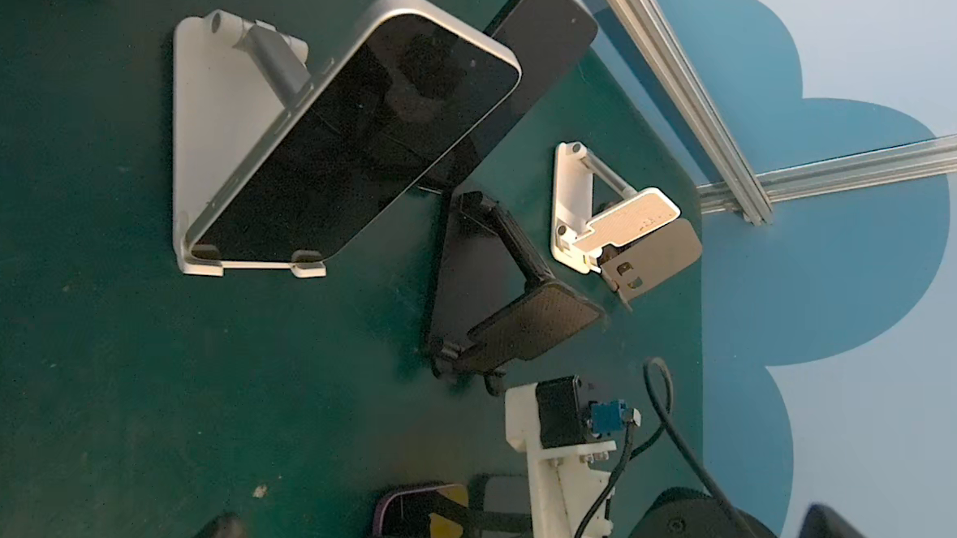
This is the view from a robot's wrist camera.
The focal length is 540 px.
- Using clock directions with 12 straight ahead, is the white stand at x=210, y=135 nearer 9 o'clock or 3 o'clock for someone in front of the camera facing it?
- 3 o'clock
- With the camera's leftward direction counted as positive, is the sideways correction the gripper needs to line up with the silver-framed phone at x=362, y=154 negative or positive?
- Positive
